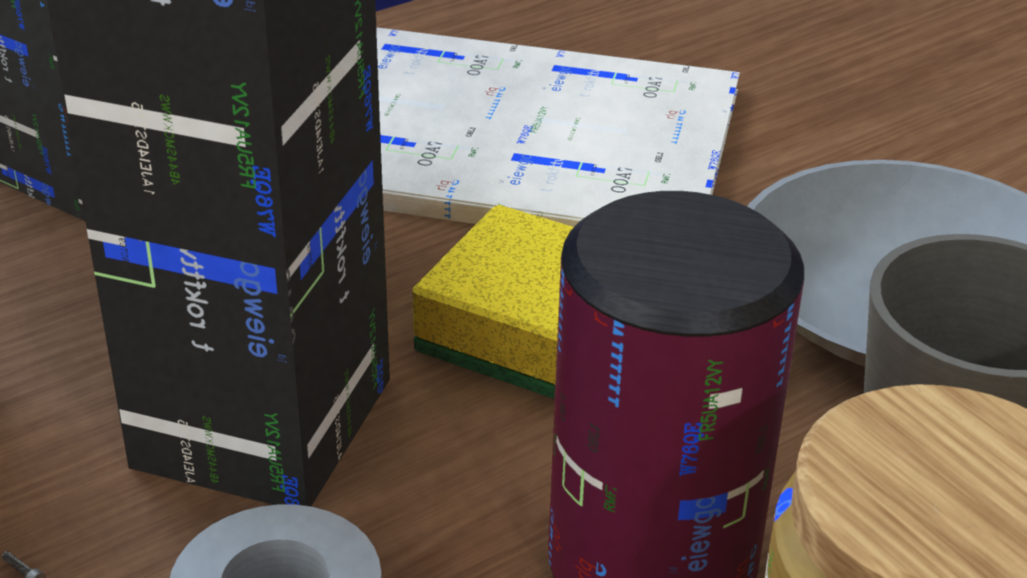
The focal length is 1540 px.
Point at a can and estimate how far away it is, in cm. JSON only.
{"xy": [669, 387], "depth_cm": 40.4}
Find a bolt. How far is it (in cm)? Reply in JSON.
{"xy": [22, 567], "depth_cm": 47.8}
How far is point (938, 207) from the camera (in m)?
0.632
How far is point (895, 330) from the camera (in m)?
0.427
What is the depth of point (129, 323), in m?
0.480
